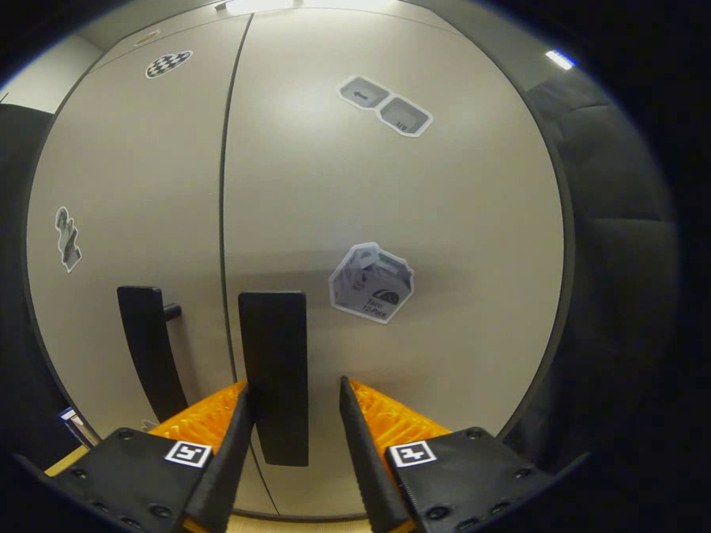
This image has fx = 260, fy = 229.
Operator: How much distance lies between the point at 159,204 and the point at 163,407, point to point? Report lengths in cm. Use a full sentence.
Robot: As the crow flies, the point at 159,204 to the point at 163,407 is 14 centimeters.
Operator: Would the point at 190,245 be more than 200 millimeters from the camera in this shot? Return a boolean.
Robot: false
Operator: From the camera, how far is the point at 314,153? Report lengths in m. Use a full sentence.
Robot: Seen from the camera, the point at 314,153 lies at a depth of 0.13 meters.
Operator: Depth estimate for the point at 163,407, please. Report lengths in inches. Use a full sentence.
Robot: The distance between the lens and the point at 163,407 is 4 inches.
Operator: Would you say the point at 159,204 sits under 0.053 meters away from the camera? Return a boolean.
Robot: false
